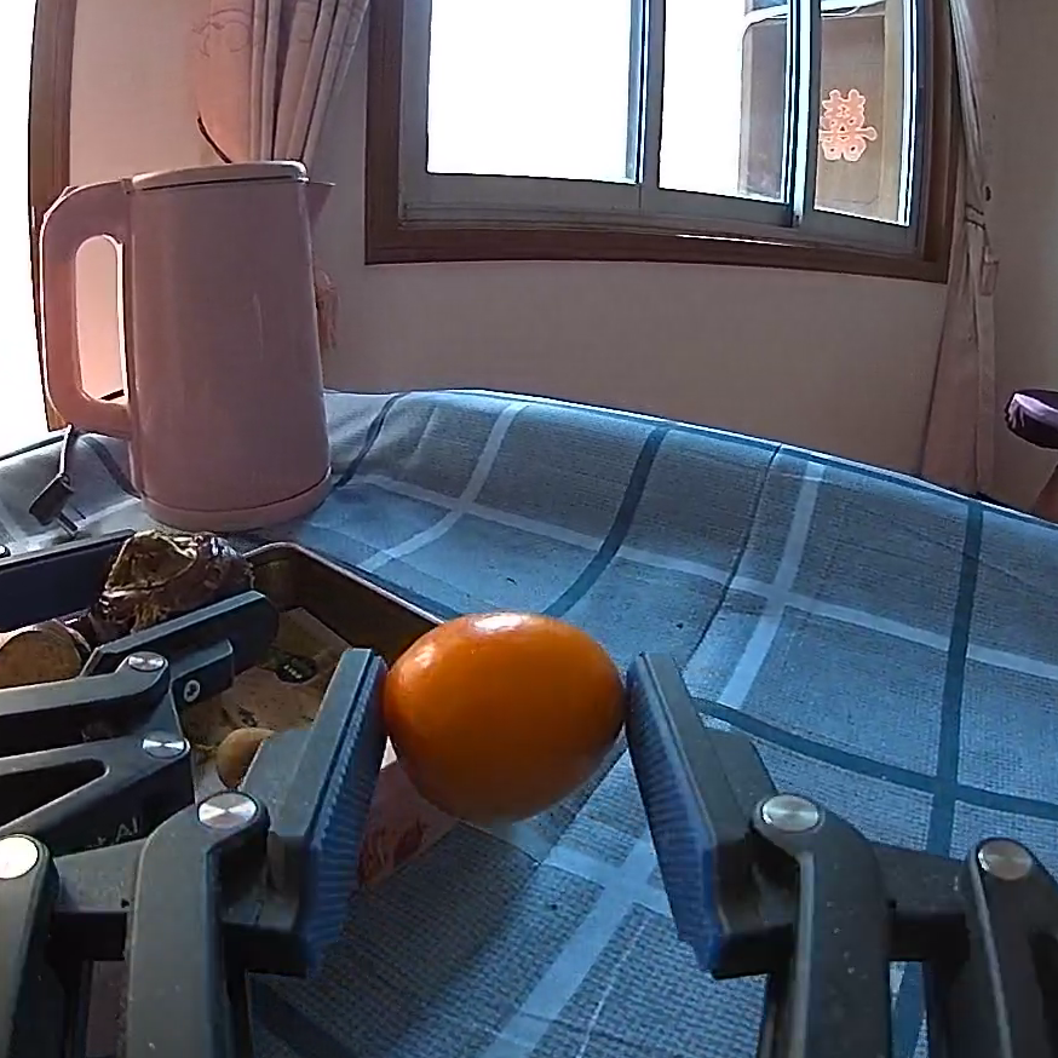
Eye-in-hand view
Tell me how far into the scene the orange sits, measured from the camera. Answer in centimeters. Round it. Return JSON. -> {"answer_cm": 10}
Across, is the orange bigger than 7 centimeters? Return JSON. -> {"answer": false}
